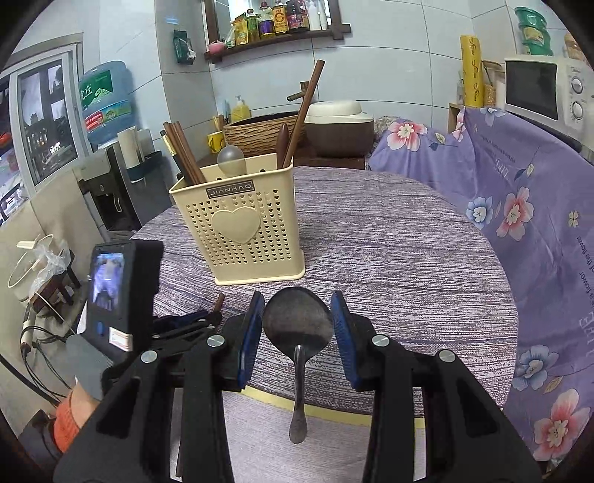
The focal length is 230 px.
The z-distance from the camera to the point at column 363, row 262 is 31.4 centimeters.
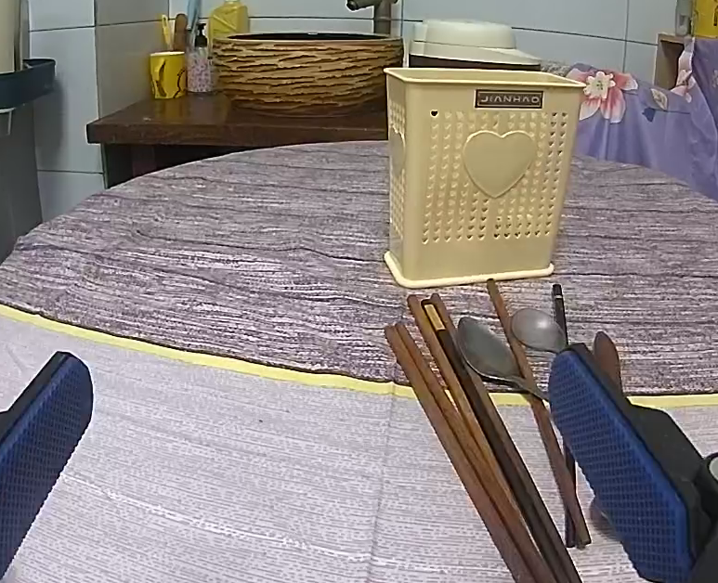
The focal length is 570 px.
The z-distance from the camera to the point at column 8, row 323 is 34.4 centimeters.
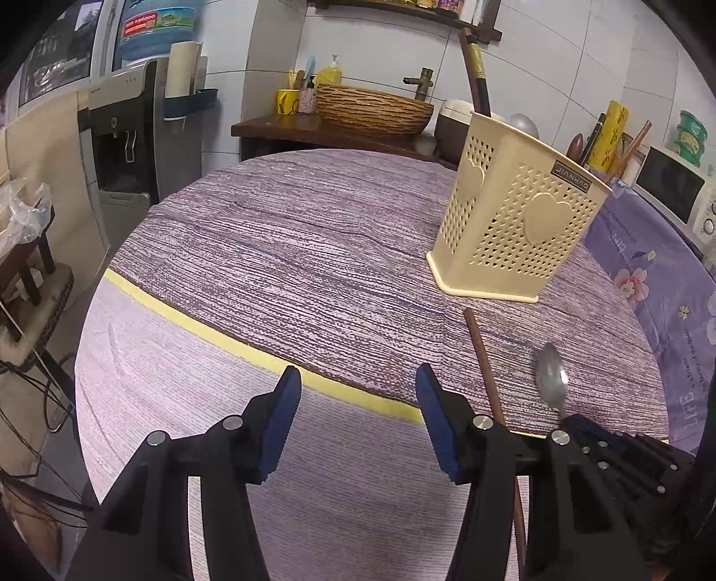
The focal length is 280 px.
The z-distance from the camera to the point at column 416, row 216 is 34.0 centimeters.
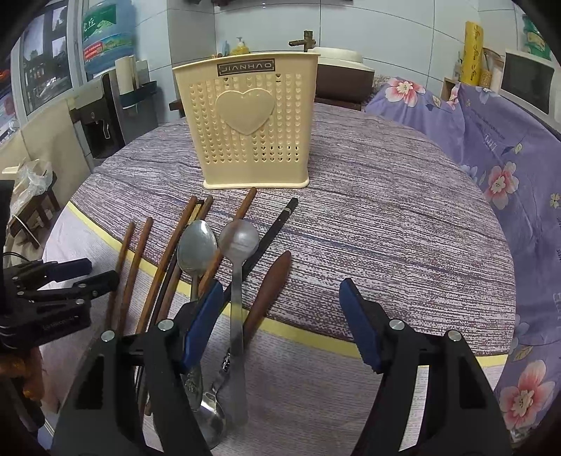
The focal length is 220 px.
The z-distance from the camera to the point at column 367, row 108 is 59.9 centimeters.
